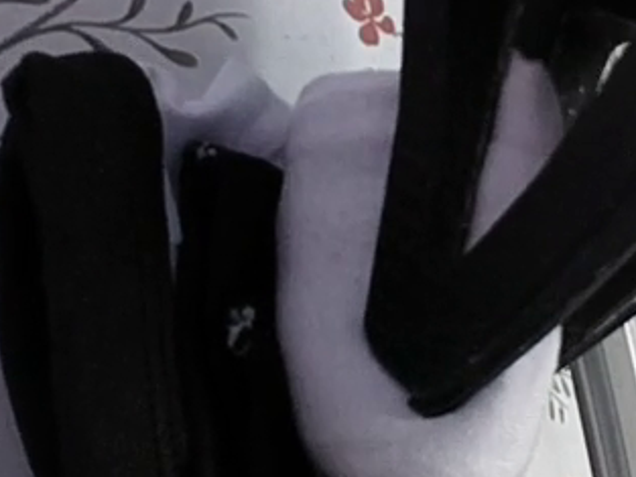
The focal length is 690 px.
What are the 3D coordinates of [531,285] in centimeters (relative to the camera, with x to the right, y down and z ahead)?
(2.2, 0.5, 6.8)

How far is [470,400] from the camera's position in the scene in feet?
0.26

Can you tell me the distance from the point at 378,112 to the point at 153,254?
0.03 meters

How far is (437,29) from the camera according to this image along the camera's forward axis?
0.08 metres

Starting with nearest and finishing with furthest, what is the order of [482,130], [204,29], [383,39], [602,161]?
1. [602,161]
2. [482,130]
3. [204,29]
4. [383,39]

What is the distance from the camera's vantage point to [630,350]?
0.702 ft

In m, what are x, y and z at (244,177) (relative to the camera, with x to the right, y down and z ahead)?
(-0.010, -0.009, 0.099)

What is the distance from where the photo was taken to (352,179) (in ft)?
0.29

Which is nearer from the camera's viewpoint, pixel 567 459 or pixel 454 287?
pixel 454 287

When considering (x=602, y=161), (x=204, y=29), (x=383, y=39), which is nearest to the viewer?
(x=602, y=161)

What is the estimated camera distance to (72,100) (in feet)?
0.27

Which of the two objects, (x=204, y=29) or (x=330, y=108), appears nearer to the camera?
(x=330, y=108)

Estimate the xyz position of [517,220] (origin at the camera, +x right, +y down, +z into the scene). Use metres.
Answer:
(0.020, -0.002, 0.069)

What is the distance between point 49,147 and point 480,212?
0.05 meters

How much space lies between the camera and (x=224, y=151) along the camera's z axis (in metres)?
0.10

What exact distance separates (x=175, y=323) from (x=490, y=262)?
0.139 feet

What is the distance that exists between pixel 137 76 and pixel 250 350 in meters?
0.04

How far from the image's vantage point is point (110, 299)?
0.266 ft

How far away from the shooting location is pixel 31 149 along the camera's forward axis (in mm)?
78

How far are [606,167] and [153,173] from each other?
5.5 centimetres

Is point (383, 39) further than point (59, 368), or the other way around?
point (383, 39)

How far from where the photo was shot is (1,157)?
0.09m
